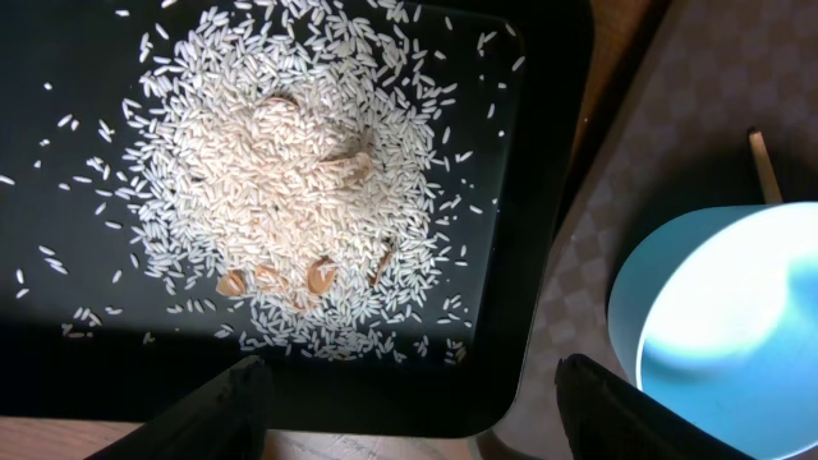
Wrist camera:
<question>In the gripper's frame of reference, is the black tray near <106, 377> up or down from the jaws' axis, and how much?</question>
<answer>down: 6.5 cm</answer>
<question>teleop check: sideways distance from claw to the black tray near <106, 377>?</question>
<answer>left: 13.3 cm</answer>
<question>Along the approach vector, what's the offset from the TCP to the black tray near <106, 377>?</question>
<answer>approx. 6.2 cm</answer>
